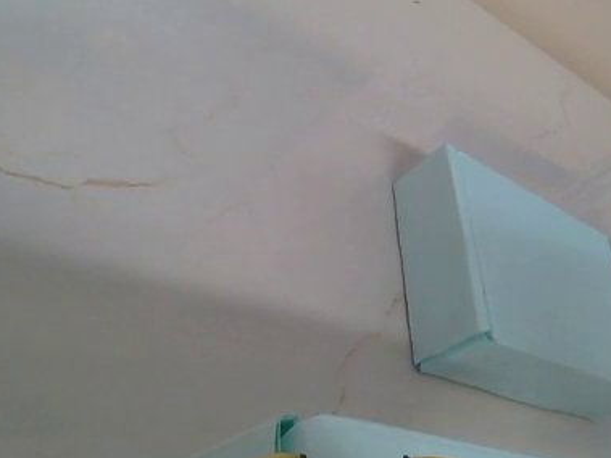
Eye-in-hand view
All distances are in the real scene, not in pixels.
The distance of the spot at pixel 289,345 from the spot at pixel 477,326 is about 7.7 cm.
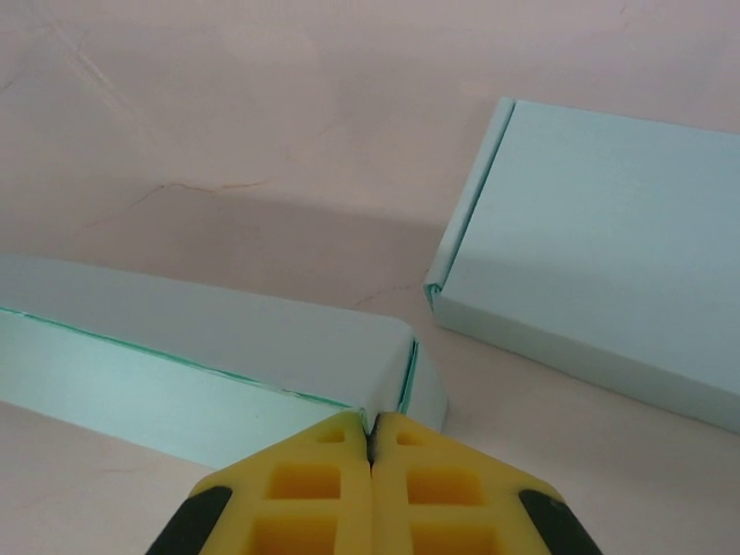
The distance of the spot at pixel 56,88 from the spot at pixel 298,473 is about 41.1 cm.
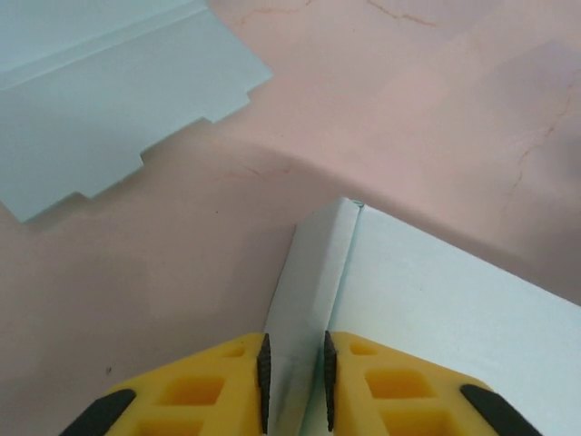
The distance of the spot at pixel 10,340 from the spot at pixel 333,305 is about 8.8 cm.
